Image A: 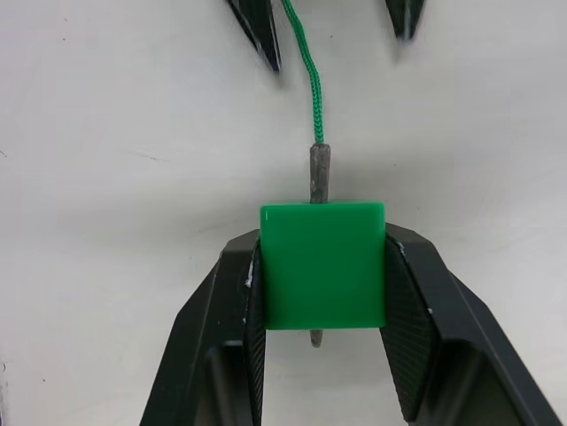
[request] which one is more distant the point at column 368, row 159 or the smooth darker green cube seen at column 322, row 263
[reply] point at column 368, row 159
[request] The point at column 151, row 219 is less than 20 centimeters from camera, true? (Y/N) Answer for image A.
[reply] Y
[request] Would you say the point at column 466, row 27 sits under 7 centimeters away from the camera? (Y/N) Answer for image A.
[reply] N
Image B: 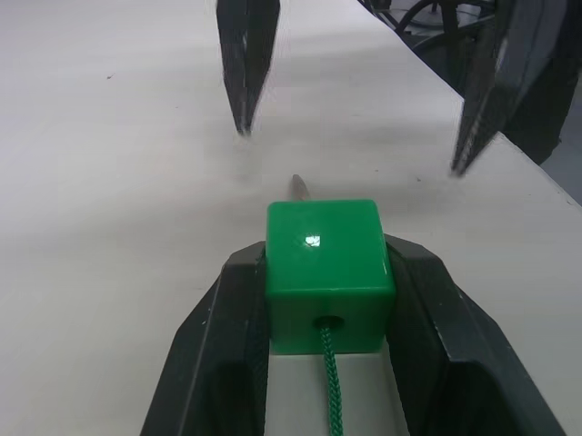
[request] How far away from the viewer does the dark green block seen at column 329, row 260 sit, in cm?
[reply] 7.9
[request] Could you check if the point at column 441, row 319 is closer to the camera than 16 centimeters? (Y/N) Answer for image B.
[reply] Y
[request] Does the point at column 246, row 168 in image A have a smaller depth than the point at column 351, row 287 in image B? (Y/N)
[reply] N
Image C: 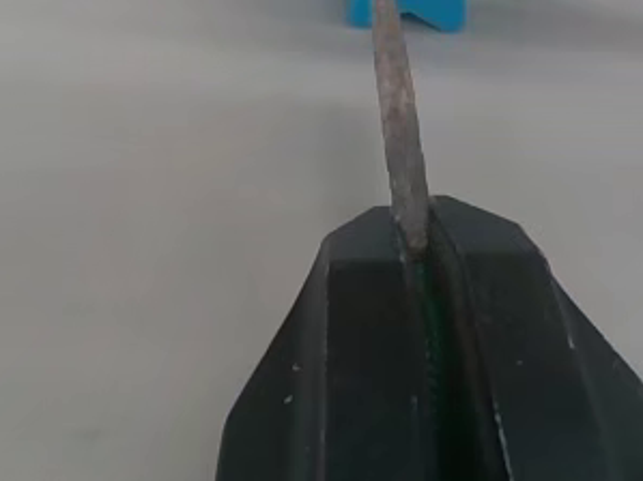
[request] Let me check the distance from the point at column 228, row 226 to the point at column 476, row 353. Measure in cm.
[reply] 6.1
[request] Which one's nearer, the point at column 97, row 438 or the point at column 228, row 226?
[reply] point at column 97, row 438
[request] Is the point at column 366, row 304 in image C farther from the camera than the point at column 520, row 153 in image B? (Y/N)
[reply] N
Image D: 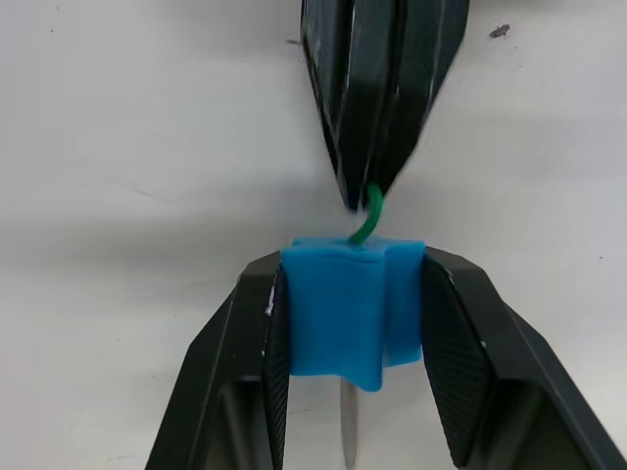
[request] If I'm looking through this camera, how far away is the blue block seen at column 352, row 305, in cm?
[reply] 8.2
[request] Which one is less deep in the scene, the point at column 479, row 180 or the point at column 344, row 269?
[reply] point at column 344, row 269
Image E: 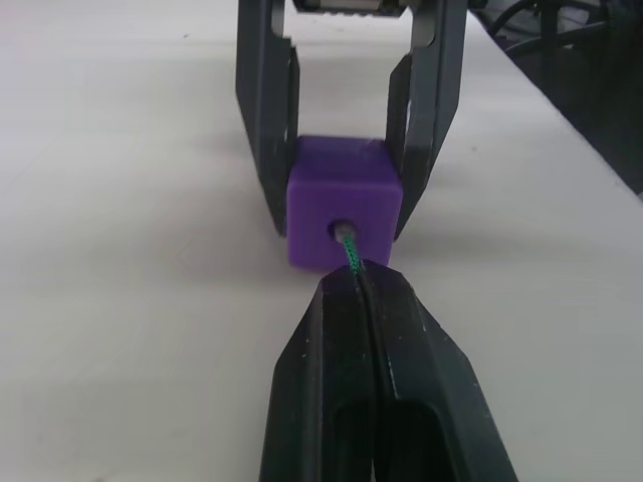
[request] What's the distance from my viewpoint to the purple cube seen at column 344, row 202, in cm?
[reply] 10.2
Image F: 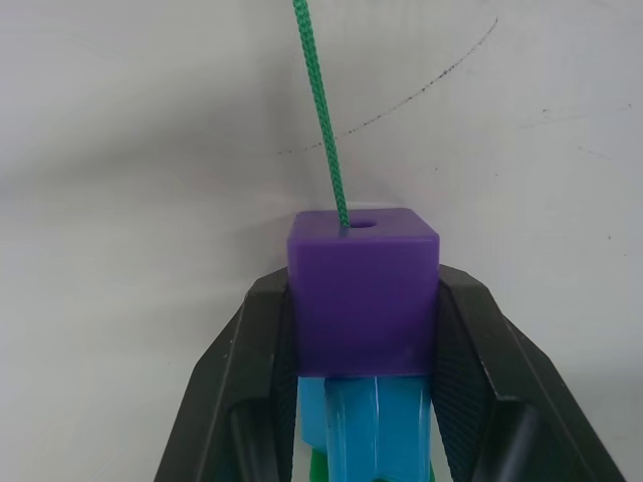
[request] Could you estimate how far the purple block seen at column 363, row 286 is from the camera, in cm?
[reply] 7.5
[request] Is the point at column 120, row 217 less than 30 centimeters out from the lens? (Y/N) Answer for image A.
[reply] Y
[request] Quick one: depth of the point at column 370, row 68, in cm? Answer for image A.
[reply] 10.1
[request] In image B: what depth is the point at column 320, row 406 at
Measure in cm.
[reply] 8.4
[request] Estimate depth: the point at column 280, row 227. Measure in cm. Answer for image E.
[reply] 11.4
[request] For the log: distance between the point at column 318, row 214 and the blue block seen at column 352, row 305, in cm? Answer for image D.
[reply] 3.0
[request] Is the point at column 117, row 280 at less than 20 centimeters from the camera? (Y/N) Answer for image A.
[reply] Y
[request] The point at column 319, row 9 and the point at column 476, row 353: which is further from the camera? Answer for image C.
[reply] point at column 319, row 9
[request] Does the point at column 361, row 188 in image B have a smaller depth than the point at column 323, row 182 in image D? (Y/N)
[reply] N
